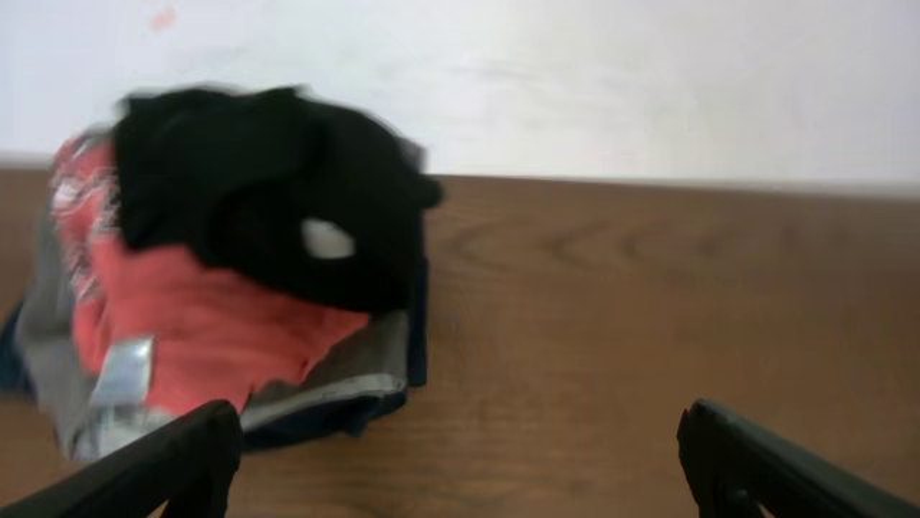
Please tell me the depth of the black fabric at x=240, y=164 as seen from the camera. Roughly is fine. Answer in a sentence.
The depth is 248 mm.

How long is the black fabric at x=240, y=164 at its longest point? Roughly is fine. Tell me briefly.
190 mm.

